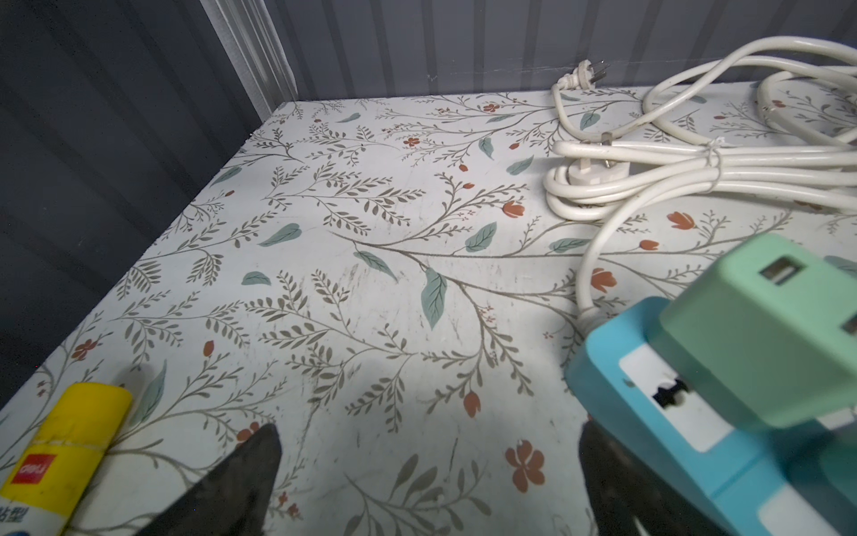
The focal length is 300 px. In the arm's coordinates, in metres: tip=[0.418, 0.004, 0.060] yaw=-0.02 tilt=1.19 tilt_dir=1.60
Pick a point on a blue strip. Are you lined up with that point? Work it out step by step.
Blue strip: at (649, 418)
Going straight down, the gripper lands at: (439, 471)
Gap right in the picture ≈ 0.078 m
Gap up in the picture ≈ 0.009 m
Picture right, in the arm's axes = (cos(yaw), sin(yaw)) = (cos(-0.02), sin(-0.02)) = (1.000, -0.020)
Picture up, in the arm's axes = (-sin(yaw), cos(yaw)) = (0.020, 1.000)
Move = gap right × picture right + gap up × picture up = 0.078 × (1.000, -0.020) + 0.009 × (0.020, 1.000) = (0.078, 0.007) m
Target = tip + move = (0.418, 0.004) + (0.078, 0.007) = (0.496, 0.011) m
Distance to move = √(0.078² + 0.007²) = 0.078 m
Lined up (within 0.02 m)? 0.078 ≥ 0.02, so no
